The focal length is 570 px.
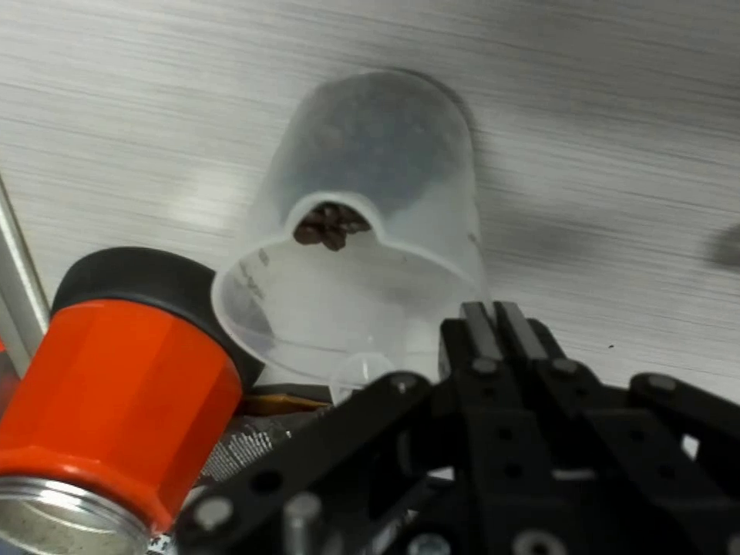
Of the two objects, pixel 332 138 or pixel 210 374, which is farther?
pixel 210 374

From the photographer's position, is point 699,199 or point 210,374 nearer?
point 699,199

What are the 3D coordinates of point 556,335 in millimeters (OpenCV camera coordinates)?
(93, 29, 281)

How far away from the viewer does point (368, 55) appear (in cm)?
19.9

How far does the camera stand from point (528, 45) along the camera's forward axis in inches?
7.42

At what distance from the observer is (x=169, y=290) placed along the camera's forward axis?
27.4 cm

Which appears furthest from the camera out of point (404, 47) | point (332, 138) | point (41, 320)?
point (41, 320)

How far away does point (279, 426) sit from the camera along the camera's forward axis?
0.329m

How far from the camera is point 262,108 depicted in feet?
0.718

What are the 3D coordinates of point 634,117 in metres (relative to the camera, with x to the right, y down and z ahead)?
(0.094, -0.057, 0.200)

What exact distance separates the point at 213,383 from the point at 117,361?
1.76 inches

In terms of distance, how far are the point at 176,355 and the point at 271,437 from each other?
0.098m

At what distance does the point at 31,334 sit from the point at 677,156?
34.9 centimetres

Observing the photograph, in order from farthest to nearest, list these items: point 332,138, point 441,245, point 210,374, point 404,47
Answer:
1. point 210,374
2. point 404,47
3. point 332,138
4. point 441,245

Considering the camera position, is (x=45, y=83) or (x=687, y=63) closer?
(x=687, y=63)

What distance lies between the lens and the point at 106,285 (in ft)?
0.897

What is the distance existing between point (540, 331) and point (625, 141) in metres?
0.098

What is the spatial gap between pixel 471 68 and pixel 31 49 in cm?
16.5

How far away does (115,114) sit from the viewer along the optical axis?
0.758 ft

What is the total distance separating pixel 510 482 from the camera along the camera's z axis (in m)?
0.085

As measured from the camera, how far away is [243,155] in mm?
235

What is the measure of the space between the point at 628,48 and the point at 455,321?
0.358 ft

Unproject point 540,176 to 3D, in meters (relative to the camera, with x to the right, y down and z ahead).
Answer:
(0.067, -0.040, 0.221)
